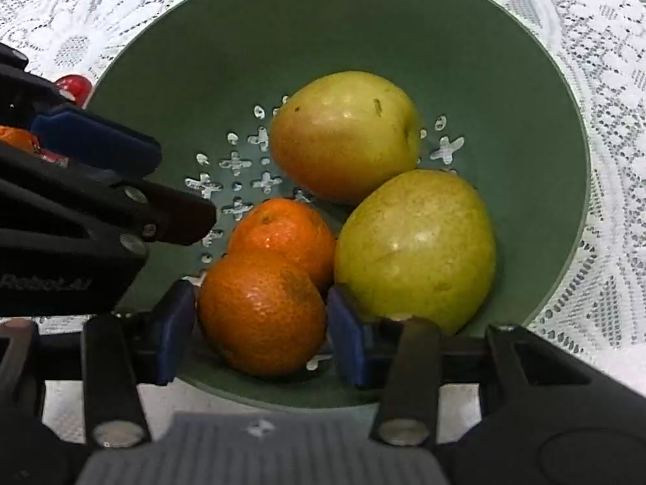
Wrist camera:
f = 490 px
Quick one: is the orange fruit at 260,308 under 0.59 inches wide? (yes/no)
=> no
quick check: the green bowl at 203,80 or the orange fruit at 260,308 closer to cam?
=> the orange fruit
